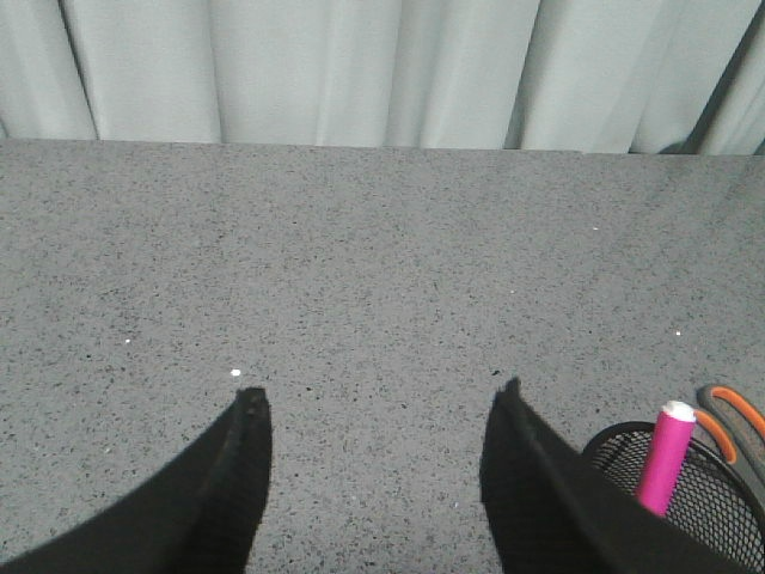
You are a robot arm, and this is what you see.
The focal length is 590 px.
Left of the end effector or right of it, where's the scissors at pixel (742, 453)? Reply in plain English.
Looks like right.

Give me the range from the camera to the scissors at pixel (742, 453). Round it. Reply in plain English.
It's about 40 cm away.

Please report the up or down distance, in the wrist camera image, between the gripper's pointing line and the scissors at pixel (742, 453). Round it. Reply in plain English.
Looks like 19 cm down.

